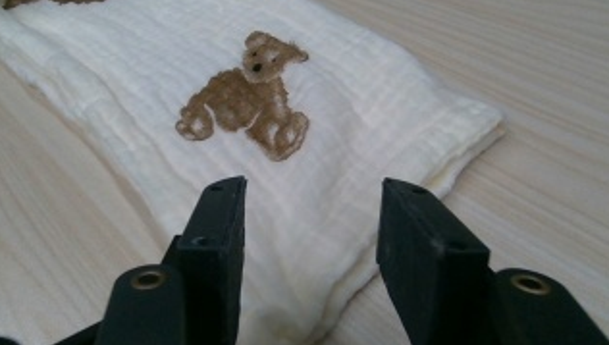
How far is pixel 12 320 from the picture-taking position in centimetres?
14.0

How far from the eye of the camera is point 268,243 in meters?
0.16

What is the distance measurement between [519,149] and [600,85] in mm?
60

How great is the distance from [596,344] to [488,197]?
0.12m

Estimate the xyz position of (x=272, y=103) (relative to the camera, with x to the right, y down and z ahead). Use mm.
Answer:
(-16, -33, 201)

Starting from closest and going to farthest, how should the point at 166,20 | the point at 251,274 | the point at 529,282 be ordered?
1. the point at 529,282
2. the point at 251,274
3. the point at 166,20

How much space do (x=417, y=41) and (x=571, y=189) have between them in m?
0.11

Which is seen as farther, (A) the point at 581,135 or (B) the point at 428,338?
(A) the point at 581,135

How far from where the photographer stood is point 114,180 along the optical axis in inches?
6.96

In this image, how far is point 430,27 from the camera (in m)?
0.24

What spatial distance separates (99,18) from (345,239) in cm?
21.0

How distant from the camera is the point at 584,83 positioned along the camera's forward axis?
207mm

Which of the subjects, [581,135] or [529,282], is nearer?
[529,282]

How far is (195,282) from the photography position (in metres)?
0.07

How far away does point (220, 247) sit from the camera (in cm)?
6.9

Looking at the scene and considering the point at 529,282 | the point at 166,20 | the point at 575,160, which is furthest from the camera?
the point at 166,20

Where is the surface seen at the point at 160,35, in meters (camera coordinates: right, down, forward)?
(-0.084, -0.080, 0.240)

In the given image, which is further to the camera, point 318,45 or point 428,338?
point 318,45

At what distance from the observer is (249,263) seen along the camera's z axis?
0.15 metres

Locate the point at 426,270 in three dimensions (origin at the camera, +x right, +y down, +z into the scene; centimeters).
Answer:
(2.1, 1.7, 7.4)

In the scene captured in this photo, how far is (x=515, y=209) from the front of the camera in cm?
16.6

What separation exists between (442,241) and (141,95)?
0.18m

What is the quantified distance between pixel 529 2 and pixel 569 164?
0.388 feet
